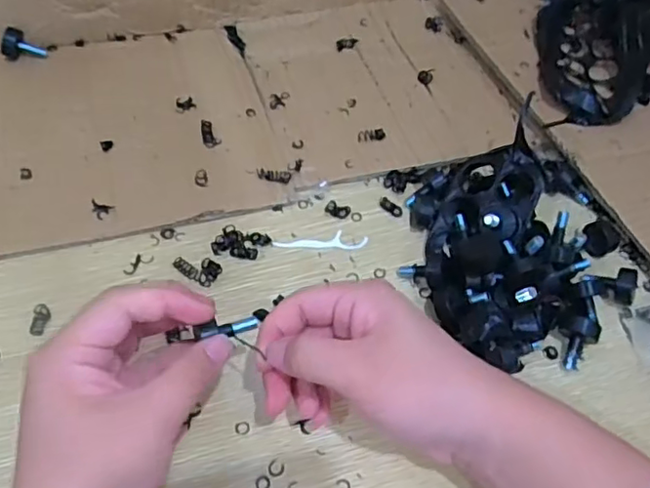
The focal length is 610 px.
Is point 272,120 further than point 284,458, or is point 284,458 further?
point 272,120

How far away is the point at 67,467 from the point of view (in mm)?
249

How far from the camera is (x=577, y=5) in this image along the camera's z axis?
60.0 cm

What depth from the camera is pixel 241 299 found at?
1.320 feet

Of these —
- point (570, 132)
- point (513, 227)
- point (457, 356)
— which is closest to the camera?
point (457, 356)

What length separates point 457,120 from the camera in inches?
20.73

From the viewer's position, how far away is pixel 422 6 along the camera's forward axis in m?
0.623

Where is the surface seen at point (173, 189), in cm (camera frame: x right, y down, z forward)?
(-11.3, -4.0, 45.3)

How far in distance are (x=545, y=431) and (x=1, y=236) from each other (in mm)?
364

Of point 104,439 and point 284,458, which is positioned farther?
point 284,458

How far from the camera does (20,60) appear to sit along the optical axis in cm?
53.1

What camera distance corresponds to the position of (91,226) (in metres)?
0.430

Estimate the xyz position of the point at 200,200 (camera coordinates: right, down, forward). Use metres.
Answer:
(-0.092, -0.032, 0.451)

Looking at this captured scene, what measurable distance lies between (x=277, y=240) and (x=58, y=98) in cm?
23.1

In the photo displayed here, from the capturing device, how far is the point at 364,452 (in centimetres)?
35.0

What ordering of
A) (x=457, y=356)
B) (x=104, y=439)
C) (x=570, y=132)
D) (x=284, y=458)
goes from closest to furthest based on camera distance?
(x=104, y=439) < (x=457, y=356) < (x=284, y=458) < (x=570, y=132)

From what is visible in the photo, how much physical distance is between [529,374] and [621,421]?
0.194ft

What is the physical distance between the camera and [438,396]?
0.937 feet

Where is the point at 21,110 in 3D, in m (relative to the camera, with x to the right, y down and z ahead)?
(-0.244, -0.107, 0.492)

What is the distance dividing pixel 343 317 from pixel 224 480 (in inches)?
4.41

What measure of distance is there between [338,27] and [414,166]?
198mm

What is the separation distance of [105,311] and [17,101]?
304mm

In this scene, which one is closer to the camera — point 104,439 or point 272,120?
point 104,439
